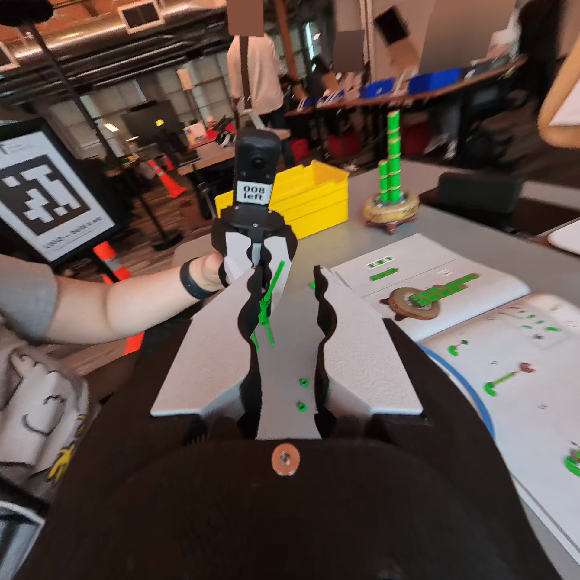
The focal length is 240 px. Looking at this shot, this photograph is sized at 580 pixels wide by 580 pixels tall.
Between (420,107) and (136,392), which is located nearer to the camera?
(136,392)

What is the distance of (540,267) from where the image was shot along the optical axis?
31.2 cm

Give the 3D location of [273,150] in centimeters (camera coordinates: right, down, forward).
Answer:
(-1.6, -13.7, 23.8)

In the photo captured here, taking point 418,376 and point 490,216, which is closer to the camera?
point 418,376

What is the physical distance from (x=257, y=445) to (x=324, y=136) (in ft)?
15.819

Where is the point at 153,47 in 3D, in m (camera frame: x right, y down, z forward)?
(-2.710, -4.822, 4.847)

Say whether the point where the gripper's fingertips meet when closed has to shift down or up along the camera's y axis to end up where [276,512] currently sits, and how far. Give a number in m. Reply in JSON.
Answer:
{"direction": "down", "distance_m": 0.053}

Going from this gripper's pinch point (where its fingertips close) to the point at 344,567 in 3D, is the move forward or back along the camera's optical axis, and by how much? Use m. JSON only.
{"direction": "back", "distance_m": 0.115}

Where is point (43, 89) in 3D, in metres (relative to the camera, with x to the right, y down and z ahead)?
(-4.629, -3.772, 4.572)

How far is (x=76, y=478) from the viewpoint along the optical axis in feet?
0.167

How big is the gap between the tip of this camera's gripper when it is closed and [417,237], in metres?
0.370

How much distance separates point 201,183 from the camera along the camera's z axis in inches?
60.54

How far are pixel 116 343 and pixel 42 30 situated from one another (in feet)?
20.472

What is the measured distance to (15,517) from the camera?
0.203 meters

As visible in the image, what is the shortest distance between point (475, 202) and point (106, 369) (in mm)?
799

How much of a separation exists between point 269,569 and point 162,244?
3069 millimetres

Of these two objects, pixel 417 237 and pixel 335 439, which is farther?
pixel 417 237

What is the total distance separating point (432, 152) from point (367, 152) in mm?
1167

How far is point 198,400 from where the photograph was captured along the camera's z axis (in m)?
0.065

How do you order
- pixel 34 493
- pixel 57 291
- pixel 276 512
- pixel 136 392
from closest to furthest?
pixel 276 512 → pixel 136 392 → pixel 34 493 → pixel 57 291

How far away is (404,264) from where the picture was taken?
0.387 metres

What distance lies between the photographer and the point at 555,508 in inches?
6.31

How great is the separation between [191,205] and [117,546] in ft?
10.876

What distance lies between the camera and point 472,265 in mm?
342

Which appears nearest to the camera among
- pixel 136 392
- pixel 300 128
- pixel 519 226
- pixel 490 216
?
pixel 136 392

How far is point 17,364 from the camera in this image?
27.4cm

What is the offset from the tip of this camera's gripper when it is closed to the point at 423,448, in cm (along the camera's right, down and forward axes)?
(3.2, 4.9, -9.8)
